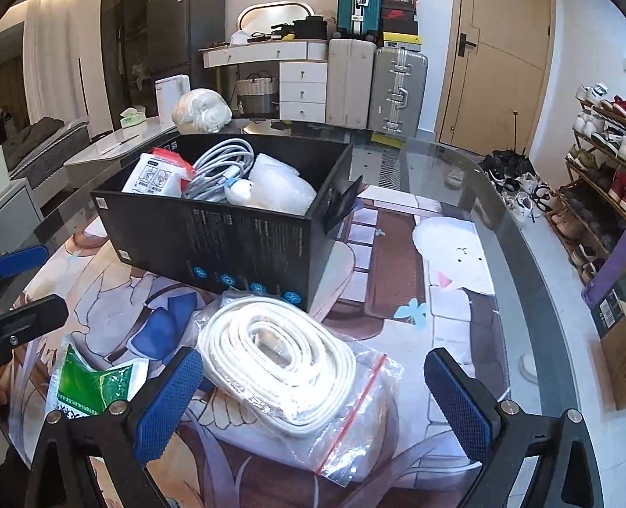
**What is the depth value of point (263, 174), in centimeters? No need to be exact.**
It's about 17 cm away.

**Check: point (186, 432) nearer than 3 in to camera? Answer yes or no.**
no

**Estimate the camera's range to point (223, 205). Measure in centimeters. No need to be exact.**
The camera is 12 cm from point (223, 205).

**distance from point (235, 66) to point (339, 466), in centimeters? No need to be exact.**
Somewhere around 266 cm.

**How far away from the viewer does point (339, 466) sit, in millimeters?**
It's about 98 mm away.

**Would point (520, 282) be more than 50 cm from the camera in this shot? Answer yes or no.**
no

